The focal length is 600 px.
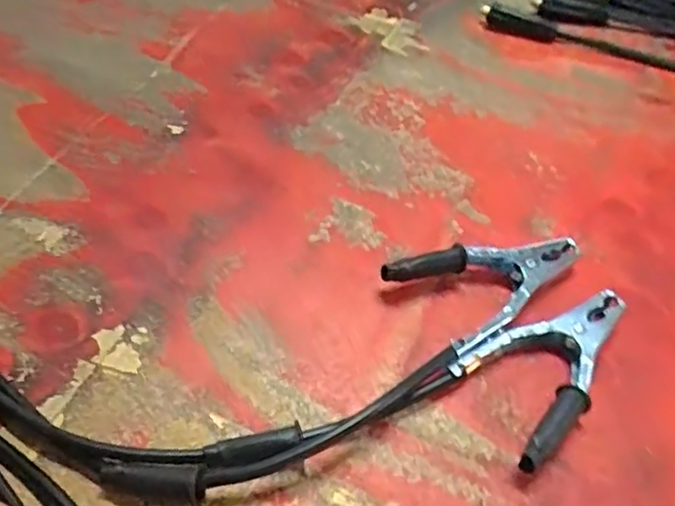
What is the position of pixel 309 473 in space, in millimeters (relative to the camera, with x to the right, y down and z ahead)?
(-18, 136, 368)

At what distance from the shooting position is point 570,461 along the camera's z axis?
385mm

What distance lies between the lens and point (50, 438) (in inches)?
14.05

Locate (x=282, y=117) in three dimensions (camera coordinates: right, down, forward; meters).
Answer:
(-0.055, -0.132, 0.585)

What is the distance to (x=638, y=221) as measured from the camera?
522 millimetres

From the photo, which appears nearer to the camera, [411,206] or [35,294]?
[35,294]

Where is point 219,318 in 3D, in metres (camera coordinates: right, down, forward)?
(-0.085, 0.047, 0.427)

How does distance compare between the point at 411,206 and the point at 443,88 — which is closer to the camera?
the point at 411,206

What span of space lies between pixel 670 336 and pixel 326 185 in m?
0.28

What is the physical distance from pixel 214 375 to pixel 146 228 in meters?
0.15

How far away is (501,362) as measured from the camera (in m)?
0.43

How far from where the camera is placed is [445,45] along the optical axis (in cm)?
65.8

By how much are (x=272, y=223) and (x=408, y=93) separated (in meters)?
0.21

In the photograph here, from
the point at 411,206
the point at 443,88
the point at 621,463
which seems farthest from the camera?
the point at 443,88

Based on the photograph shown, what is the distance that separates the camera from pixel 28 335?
0.41m

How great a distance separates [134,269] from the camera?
45.0cm

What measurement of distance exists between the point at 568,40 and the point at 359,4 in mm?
235

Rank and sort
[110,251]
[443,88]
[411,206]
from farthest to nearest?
[443,88] → [411,206] → [110,251]

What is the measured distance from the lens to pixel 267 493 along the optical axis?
1.174 ft

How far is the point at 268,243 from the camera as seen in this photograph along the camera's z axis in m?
0.47

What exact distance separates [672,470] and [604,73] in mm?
412

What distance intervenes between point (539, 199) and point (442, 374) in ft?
0.67
